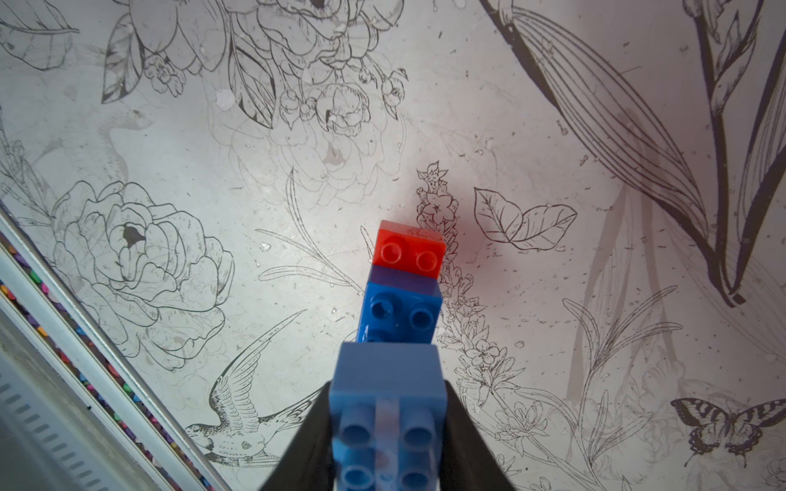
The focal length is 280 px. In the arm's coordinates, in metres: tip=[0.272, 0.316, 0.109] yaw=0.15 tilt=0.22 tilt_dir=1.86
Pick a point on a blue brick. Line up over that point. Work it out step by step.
Blue brick: at (402, 300)
Where the gripper would land: (388, 398)
Gap right in the picture ~ 0.006 m
Gap up in the picture ~ 0.023 m
Picture right, in the arm's axes = (cos(yaw), sin(yaw)) = (cos(0.15), sin(0.15)) = (0.989, 0.149)
Picture up, in the arm's axes = (-sin(yaw), cos(yaw)) = (-0.149, 0.989)
Move = gap right * picture right + gap up * picture up = 0.006 * (0.989, 0.149) + 0.023 * (-0.149, 0.989) = (0.003, 0.024) m
Target = tip + move = (0.272, 0.316) + (0.003, 0.024) = (0.275, 0.340) m
Length of the move = sqrt(0.003**2 + 0.024**2) = 0.024 m
Lined up to begin with (within 0.02 m)? 0.024 >= 0.02, so no
